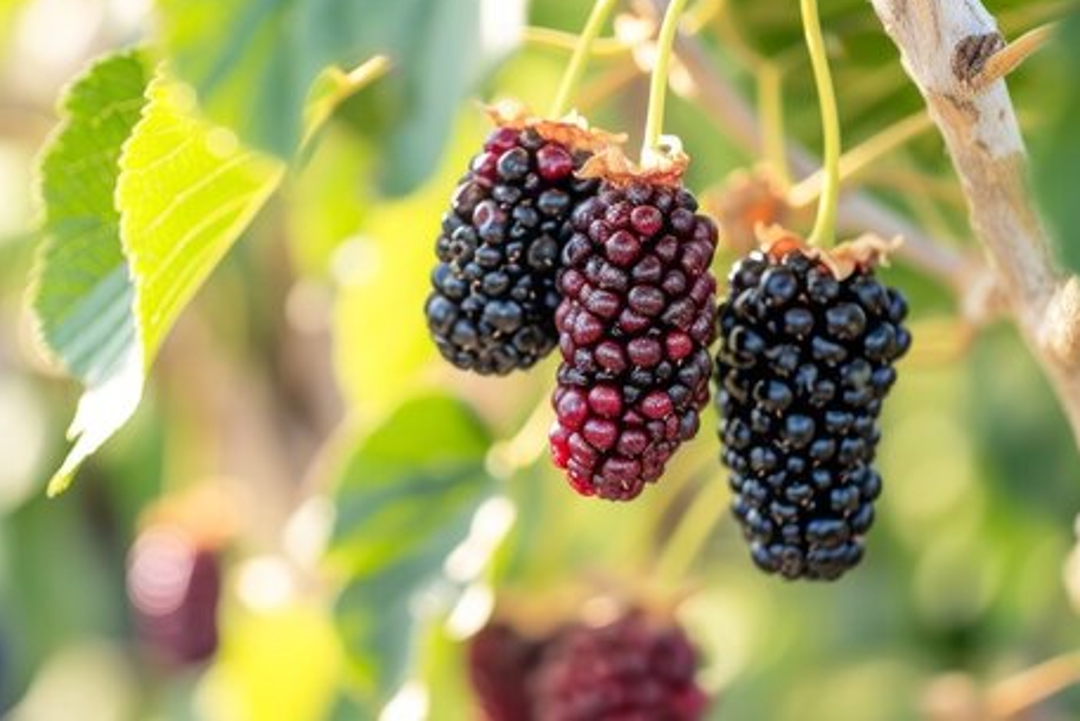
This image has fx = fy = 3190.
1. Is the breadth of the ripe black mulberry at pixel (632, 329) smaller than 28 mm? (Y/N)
Y.
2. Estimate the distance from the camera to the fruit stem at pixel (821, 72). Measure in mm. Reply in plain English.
The distance between the lens and the fruit stem at pixel (821, 72) is 272 mm.
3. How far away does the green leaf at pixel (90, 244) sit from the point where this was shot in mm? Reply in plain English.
The depth of the green leaf at pixel (90, 244) is 296 mm.
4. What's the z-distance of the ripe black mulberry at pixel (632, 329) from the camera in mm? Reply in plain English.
The camera is separated from the ripe black mulberry at pixel (632, 329) by 259 mm.
